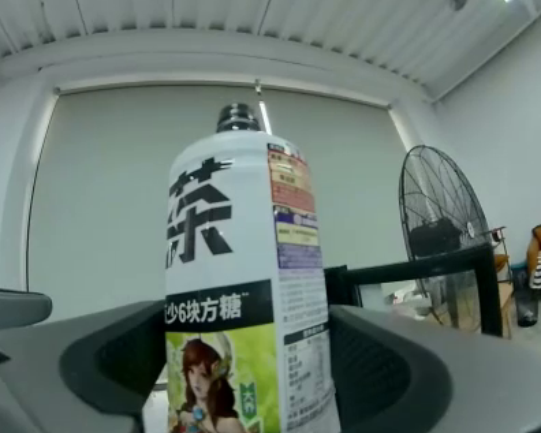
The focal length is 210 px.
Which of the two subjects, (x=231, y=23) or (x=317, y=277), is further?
(x=231, y=23)

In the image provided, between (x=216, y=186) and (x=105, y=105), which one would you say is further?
(x=105, y=105)

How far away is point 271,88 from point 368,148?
45.01 inches

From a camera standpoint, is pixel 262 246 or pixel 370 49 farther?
pixel 370 49

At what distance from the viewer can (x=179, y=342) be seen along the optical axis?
0.211ft

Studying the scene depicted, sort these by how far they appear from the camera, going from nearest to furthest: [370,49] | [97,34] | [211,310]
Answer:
[211,310], [97,34], [370,49]

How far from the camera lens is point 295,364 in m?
0.062

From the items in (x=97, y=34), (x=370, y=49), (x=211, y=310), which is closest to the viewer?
(x=211, y=310)

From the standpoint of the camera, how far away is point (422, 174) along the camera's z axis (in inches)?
30.12

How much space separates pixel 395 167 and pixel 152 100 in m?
2.451

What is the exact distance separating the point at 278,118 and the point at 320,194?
76.0 centimetres

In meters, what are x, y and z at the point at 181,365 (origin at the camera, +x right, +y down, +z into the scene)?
(-0.031, 0.054, 0.062)

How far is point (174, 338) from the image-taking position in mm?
67

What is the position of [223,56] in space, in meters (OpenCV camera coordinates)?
(-0.374, -1.364, 1.445)

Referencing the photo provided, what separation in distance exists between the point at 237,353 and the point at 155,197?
54.06 inches

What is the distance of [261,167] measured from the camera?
76 millimetres

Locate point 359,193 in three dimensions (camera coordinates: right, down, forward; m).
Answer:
(0.798, -0.200, 1.780)

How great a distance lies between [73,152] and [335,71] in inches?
97.66

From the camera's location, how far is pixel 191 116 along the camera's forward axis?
142.9cm

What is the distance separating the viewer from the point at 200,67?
1.426 metres

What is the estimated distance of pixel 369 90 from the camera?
82.93 inches

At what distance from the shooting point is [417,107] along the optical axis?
7.661 feet

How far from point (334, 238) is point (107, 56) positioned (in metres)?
2.350
